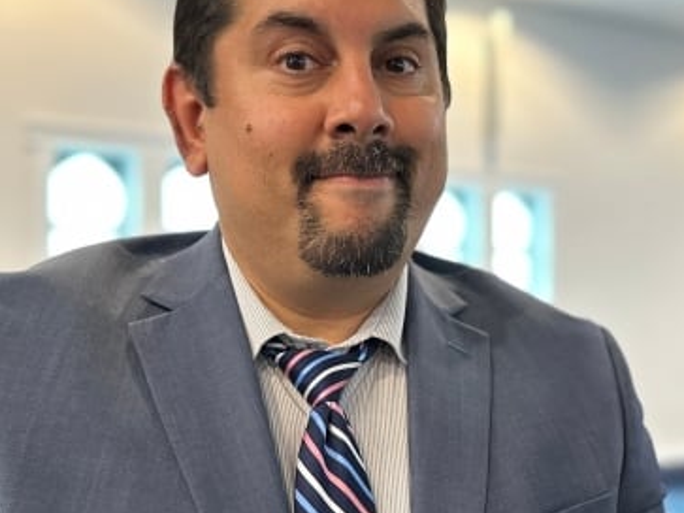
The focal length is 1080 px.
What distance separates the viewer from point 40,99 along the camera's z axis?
7050 millimetres

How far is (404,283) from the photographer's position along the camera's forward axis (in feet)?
4.29

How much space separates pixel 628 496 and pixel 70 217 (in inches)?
256

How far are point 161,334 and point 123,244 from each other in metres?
0.18

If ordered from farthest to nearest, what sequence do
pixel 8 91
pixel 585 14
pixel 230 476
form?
1. pixel 585 14
2. pixel 8 91
3. pixel 230 476

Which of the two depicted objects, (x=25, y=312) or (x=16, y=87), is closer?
(x=25, y=312)

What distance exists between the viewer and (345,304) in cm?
122

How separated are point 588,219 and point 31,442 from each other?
339 inches

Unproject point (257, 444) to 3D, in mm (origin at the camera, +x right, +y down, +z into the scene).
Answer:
(-85, 191, 1106)

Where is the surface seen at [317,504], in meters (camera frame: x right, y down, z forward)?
(-0.03, 0.26, 1.11)

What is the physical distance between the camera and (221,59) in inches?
46.1

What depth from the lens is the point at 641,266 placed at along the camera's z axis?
9.60m

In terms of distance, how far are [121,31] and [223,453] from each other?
6.57 meters

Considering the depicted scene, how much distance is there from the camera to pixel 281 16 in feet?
3.72

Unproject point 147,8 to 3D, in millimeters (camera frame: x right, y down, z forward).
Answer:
(-1238, -1599, 7454)

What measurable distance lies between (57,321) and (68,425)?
4.8 inches

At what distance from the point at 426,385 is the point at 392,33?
38 cm

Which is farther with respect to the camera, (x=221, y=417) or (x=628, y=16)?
(x=628, y=16)

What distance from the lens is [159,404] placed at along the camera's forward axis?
1114mm

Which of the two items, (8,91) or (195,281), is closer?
(195,281)

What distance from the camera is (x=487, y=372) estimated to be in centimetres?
125

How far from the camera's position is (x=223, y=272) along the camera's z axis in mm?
1240

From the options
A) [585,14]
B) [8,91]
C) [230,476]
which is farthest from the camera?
[585,14]
